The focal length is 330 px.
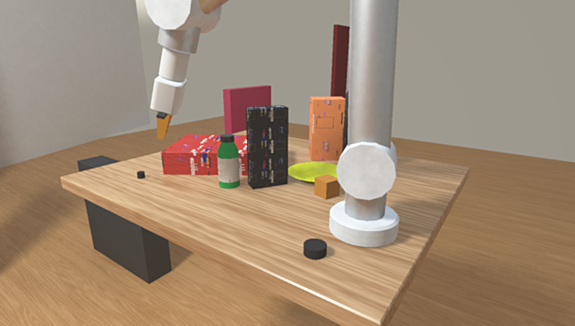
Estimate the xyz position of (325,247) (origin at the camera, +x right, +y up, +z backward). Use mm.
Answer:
(54, -121, -477)

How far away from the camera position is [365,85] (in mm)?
456

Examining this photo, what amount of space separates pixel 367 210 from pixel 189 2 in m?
0.410

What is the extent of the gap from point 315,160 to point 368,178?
0.451 metres

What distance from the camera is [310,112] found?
924mm

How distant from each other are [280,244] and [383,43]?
1.062 feet

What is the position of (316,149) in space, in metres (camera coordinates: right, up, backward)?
(0.080, 0.037, -0.917)

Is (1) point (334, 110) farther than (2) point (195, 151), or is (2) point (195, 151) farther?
(1) point (334, 110)

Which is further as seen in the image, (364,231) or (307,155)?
(307,155)

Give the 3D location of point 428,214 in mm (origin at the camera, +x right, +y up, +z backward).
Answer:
(261, -95, -615)

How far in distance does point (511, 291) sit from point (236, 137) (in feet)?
5.609

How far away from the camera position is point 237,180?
0.733 meters

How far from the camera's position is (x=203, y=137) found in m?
0.940

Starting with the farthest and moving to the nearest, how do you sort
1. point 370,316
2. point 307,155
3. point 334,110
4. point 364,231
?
1. point 307,155
2. point 334,110
3. point 364,231
4. point 370,316

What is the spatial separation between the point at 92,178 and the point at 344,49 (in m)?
2.250

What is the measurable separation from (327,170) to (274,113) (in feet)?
0.726

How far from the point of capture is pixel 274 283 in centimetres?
44.5

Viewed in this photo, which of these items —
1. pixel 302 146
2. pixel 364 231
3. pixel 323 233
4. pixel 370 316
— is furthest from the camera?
pixel 302 146

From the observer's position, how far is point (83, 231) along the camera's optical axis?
2292 mm

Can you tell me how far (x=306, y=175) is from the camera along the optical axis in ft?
2.625

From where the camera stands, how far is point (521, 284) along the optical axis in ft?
5.882

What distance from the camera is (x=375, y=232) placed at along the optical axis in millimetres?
493

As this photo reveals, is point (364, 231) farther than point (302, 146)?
No
